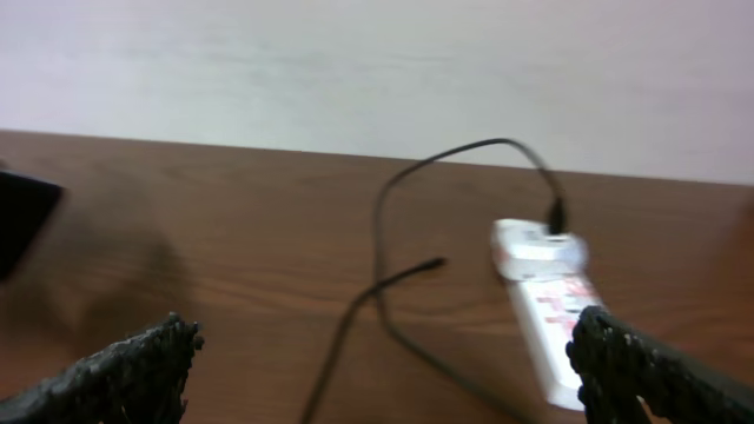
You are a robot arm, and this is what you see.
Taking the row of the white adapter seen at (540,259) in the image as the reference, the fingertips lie below it.
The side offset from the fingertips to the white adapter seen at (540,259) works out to 0.14m to the right.
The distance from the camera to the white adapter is 0.33m.
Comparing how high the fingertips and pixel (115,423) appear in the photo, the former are higher.
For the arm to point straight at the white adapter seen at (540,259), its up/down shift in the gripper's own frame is 0.11m down.
